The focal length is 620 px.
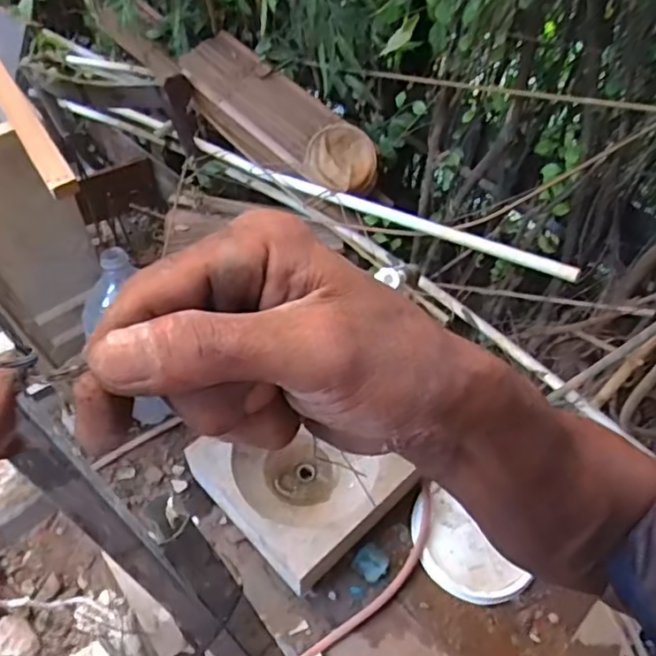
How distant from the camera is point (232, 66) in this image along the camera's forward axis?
144.5 cm

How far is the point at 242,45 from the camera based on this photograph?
4.830 feet

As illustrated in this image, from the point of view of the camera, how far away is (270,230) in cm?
20.1

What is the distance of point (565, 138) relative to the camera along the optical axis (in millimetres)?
1181

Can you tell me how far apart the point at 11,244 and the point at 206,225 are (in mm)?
499

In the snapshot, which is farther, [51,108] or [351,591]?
[51,108]

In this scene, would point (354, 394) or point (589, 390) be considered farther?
point (589, 390)

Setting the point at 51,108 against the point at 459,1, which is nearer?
the point at 459,1

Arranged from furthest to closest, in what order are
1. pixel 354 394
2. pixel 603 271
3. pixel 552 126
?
pixel 603 271 > pixel 552 126 > pixel 354 394

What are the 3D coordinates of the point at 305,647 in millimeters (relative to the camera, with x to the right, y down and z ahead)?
(-49, 698, 1351)

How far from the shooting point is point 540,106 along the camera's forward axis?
1.233 m

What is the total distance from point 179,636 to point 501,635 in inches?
41.34

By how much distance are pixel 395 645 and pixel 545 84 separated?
49.46 inches

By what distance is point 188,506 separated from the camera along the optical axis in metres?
1.555

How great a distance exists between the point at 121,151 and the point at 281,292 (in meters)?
2.089

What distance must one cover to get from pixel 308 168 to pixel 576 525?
1145 millimetres

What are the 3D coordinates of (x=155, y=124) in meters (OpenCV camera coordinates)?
(-0.447, -0.527, 1.600)

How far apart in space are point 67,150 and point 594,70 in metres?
1.337

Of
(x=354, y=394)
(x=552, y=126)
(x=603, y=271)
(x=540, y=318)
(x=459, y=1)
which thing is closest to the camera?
(x=354, y=394)

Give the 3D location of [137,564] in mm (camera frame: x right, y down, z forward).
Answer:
(-144, 179, 467)

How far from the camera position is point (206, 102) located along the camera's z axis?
1.444 meters

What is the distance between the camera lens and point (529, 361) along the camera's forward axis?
1.221 m

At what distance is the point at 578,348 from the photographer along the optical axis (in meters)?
1.412
